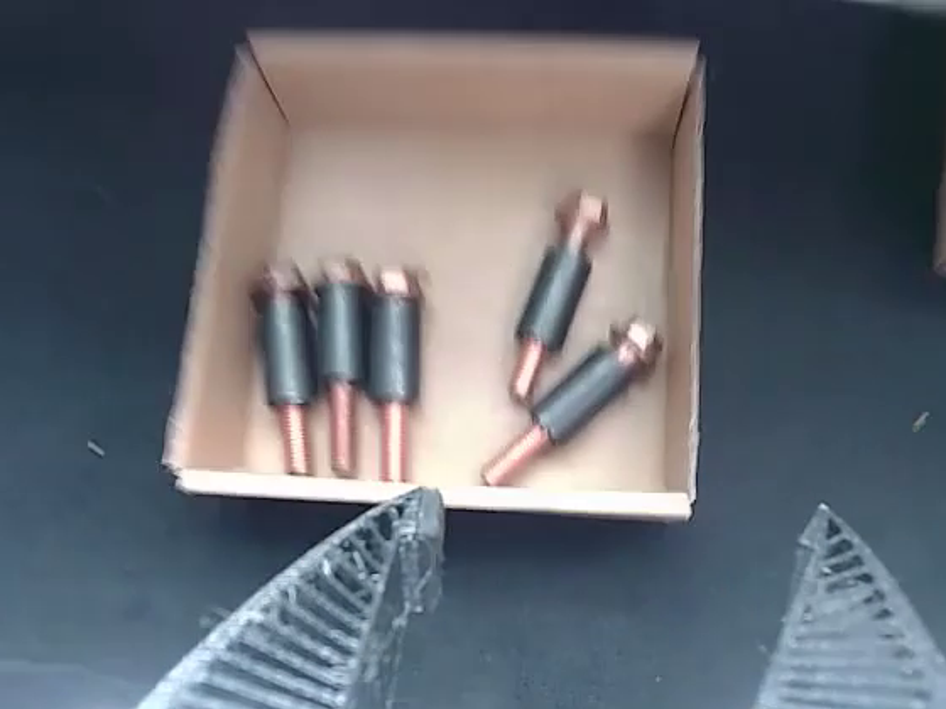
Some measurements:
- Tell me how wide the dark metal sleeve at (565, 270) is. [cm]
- 1.7 centimetres
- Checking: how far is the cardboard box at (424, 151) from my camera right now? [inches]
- 11.8 inches
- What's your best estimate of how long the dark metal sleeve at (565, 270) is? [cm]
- 3.3 centimetres
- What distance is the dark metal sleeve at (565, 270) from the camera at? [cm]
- 26.6 centimetres
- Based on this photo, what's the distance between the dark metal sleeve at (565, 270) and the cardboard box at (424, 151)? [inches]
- 3.2 inches
